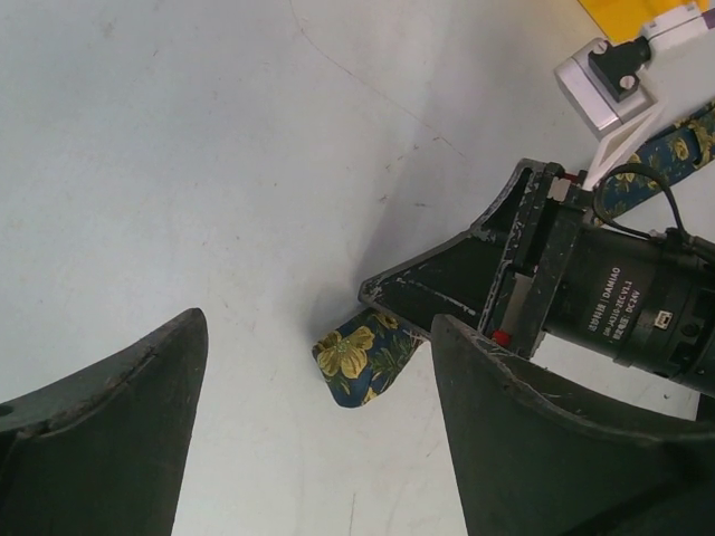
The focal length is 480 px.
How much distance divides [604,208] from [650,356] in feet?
0.81

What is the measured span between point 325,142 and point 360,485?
213mm

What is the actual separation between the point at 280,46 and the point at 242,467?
0.24 meters

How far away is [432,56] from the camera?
329mm

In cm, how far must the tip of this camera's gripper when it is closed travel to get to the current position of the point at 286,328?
12.7

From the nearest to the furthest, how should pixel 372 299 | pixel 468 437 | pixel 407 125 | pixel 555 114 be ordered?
pixel 468 437 → pixel 372 299 → pixel 407 125 → pixel 555 114

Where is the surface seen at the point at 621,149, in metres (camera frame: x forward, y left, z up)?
(0.216, -0.114, 0.052)

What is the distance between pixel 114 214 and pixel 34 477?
7.37 inches

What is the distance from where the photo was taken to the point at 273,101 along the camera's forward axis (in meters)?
0.27

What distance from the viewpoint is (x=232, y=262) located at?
254 mm

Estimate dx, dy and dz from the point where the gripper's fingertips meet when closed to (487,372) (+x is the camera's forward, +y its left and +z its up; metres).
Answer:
(-0.047, -0.041, -0.004)

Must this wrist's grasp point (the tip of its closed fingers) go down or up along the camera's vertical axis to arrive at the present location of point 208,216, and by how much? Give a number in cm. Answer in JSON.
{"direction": "up", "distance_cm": 4.5}

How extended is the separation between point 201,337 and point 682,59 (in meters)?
0.57

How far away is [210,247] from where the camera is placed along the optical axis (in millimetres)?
248

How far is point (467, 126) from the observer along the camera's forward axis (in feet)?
1.14

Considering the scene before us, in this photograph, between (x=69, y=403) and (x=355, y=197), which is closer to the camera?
(x=69, y=403)

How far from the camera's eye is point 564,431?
2.76 inches

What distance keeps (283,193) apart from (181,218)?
59 mm

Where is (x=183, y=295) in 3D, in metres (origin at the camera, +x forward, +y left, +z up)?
(0.240, 0.089, -0.014)

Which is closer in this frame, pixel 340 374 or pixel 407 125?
pixel 340 374

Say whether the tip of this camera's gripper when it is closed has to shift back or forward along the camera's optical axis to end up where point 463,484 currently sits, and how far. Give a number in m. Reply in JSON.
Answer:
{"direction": "back", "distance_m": 0.030}

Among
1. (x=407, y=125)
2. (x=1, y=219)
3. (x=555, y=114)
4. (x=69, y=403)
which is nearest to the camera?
(x=69, y=403)

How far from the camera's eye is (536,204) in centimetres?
21.9

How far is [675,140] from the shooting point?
485mm

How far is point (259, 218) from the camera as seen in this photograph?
26.2 cm

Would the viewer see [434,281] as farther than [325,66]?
No

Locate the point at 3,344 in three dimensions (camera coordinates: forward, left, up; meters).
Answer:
(0.198, 0.155, -0.034)
